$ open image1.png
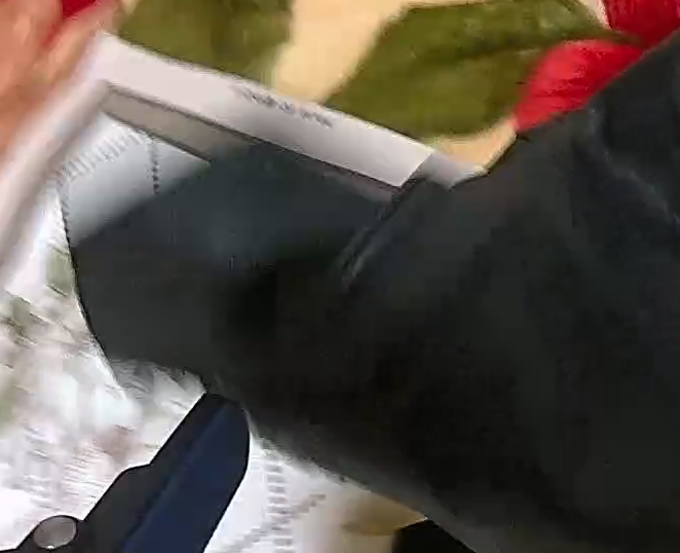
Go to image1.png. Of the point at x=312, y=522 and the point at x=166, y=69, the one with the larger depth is the point at x=166, y=69.
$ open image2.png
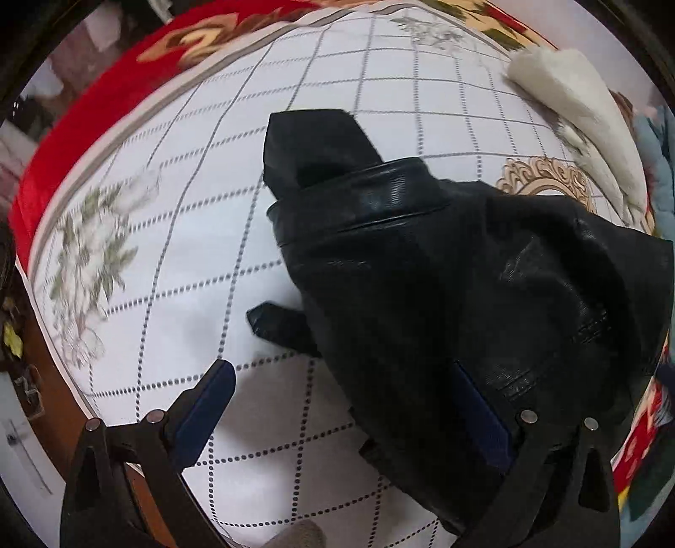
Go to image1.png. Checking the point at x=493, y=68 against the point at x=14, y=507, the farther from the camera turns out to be the point at x=493, y=68.
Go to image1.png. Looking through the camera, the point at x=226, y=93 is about 38.2 cm away.
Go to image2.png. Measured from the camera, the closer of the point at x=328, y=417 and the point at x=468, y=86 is the point at x=328, y=417.
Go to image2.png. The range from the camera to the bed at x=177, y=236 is 13.7 cm.
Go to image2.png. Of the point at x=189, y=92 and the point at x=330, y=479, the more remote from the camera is the point at x=189, y=92.
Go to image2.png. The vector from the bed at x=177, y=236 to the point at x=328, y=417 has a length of 14.2 cm.
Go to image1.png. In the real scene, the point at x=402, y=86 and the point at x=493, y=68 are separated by 6.3 cm, point to point.
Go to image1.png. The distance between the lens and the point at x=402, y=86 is 37.9 cm.
